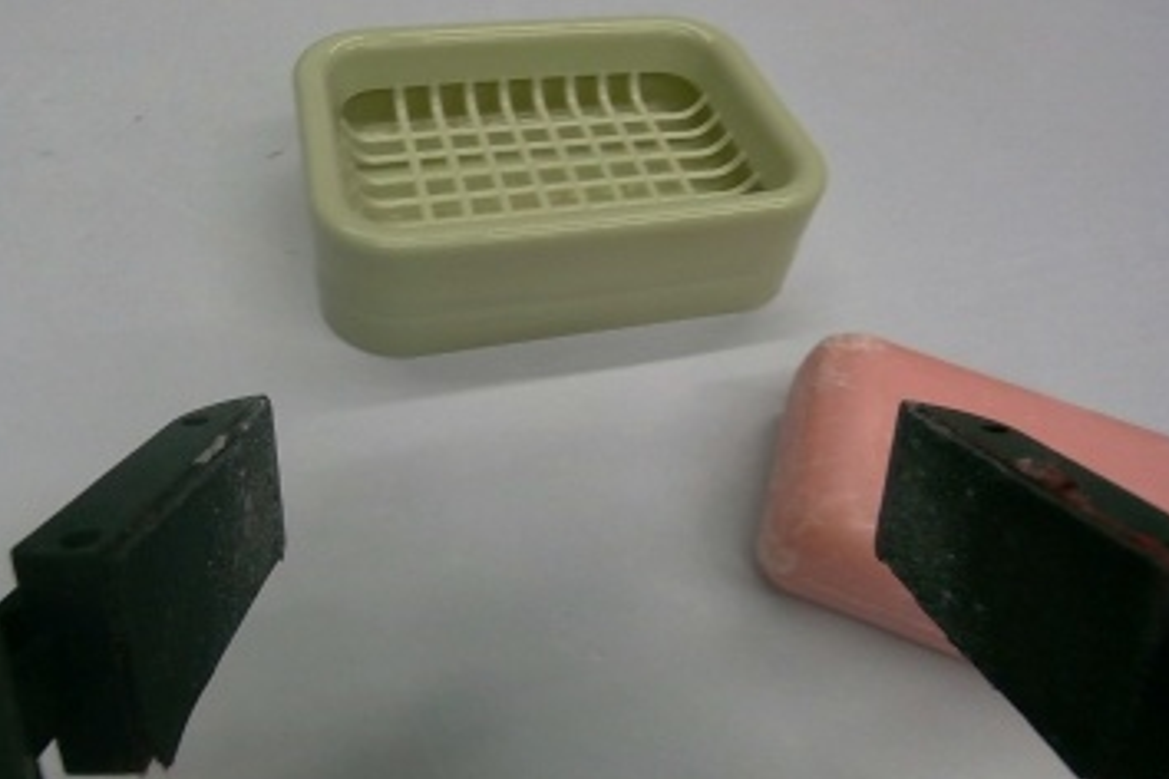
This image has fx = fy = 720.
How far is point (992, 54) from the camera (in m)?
0.273
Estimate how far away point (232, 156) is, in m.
0.203
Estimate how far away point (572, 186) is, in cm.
18.2
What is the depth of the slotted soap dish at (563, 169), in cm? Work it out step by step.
Real size ≈ 11.8 cm
Opposite edges: (313, 202), (808, 141)
Apparent size = √((808 − 313)² + (202 − 141)²) = 499 px
Depth = focal length × real size ÷ apparent size = 720 × 11.8 ÷ 499 = 17.0 cm
